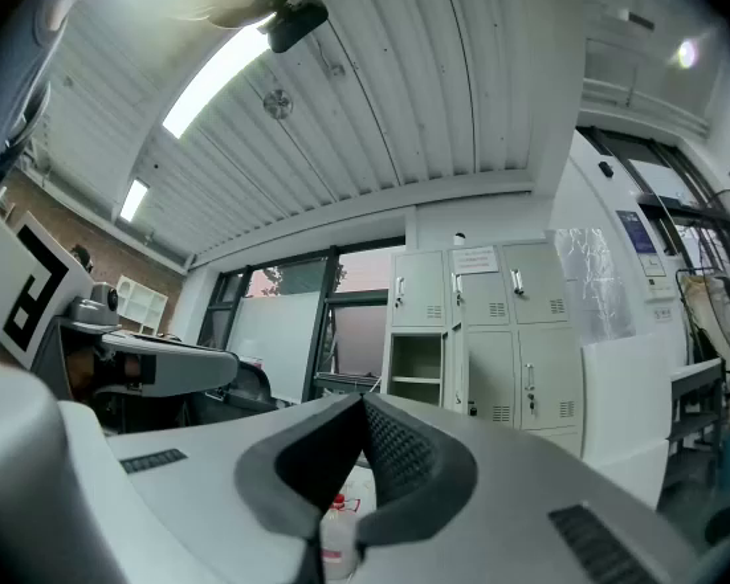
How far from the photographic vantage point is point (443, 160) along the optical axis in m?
1.548

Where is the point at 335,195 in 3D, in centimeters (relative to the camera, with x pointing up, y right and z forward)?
(105.3, -31.8, 205.8)

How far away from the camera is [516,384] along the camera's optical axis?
65.4 centimetres

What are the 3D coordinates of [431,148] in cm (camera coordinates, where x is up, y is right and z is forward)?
(122.6, 56.0, 146.5)

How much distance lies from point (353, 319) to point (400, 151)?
162.4 centimetres

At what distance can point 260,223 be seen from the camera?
2.528 metres

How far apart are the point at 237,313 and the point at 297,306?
123.9 centimetres

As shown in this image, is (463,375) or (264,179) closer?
(463,375)

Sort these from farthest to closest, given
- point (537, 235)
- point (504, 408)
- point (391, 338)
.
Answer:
1. point (537, 235)
2. point (391, 338)
3. point (504, 408)

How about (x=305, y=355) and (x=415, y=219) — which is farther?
(x=305, y=355)

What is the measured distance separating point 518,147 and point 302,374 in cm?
290.7

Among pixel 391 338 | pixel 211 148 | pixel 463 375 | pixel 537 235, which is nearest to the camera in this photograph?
pixel 463 375

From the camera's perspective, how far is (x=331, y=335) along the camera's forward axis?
2.012 m

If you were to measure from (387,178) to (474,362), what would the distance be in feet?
5.815

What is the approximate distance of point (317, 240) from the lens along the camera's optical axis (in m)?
2.352

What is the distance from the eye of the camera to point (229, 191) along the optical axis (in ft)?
6.552

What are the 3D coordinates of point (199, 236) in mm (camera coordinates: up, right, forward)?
(964, -2826, 2820)

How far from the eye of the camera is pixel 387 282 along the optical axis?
2.009m

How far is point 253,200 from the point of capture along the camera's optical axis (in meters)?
2.161

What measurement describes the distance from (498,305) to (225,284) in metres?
4.054

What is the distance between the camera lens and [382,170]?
1.732 metres

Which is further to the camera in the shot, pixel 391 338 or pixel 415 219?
pixel 415 219

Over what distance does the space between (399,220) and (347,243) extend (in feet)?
2.304
